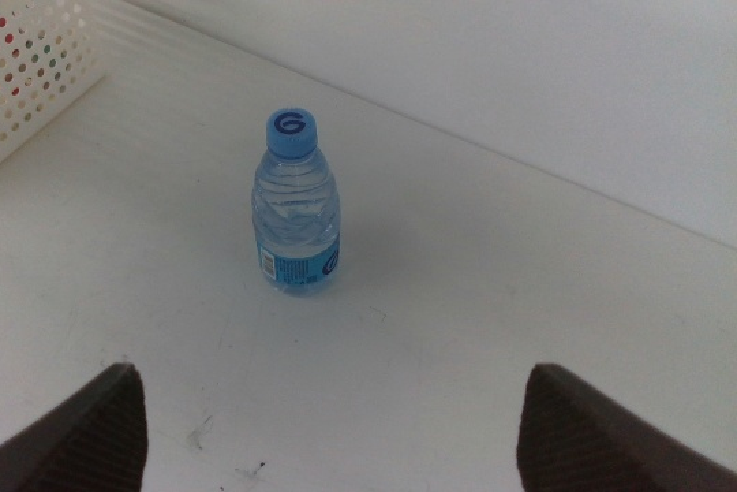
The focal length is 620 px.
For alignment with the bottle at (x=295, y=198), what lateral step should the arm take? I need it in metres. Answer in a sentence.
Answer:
The left/right displacement of the bottle at (x=295, y=198) relative to the tool tip is 0.011 m to the left.
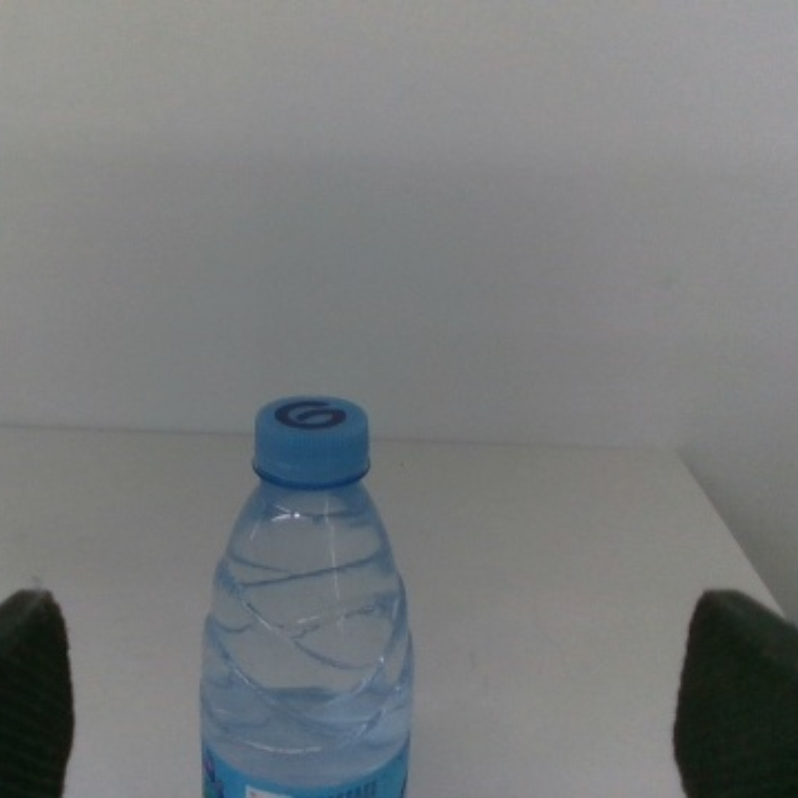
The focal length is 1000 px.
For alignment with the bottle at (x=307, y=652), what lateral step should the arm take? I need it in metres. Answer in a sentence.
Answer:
The left/right displacement of the bottle at (x=307, y=652) relative to the tool tip is 0.012 m to the left.
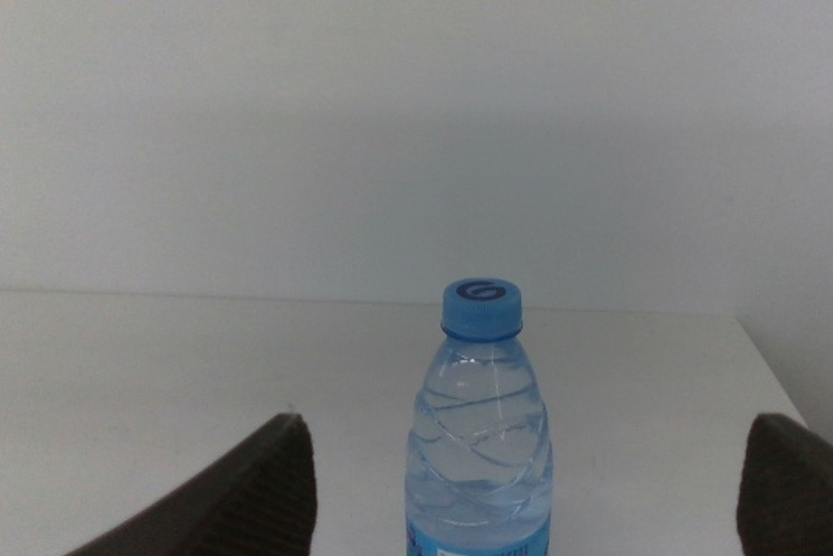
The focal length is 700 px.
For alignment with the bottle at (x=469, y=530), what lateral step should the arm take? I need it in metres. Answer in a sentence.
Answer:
The left/right displacement of the bottle at (x=469, y=530) relative to the tool tip is 0.016 m to the left.
